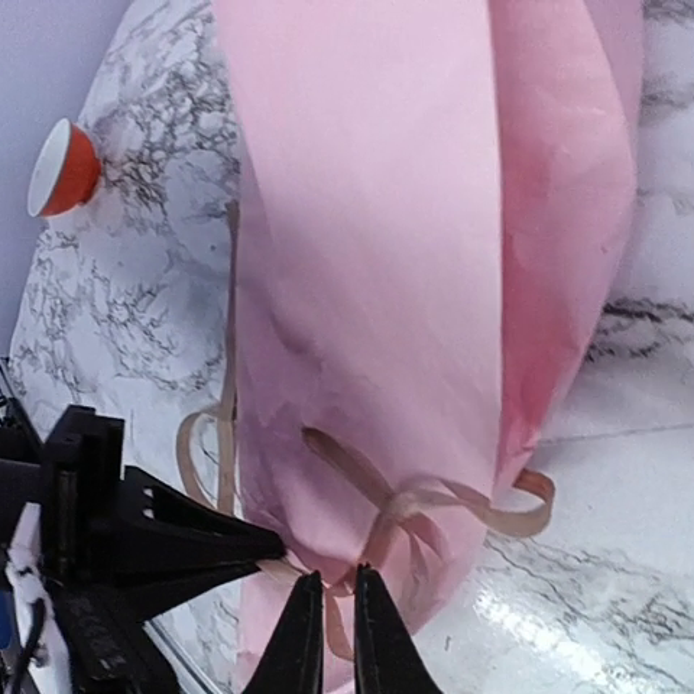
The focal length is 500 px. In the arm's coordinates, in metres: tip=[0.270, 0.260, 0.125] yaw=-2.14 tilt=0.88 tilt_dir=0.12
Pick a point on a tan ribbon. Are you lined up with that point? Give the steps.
Tan ribbon: pixel (404, 506)
Spot straight below the gripper: (515, 511)
Error right in the picture ≈ -0.031 m
Error up in the picture ≈ 0.008 m
Picture right, in the arm's axes = (cos(yaw), sin(yaw)) = (cos(-2.14), sin(-2.14)) = (-0.539, -0.842)
Picture up, in the arm's axes = (-sin(yaw), cos(yaw)) = (0.842, -0.539)
Move = error right × picture right + error up × picture up = -0.031 × (-0.539, -0.842) + 0.008 × (0.842, -0.539) = (0.023, 0.022) m
Goal = tip + move = (0.270, 0.260) + (0.023, 0.022) = (0.293, 0.282) m
Distance to move = √(0.023² + 0.022²) = 0.032 m
Lined up (within 0.02 m)? 0.032 ≥ 0.02, so no
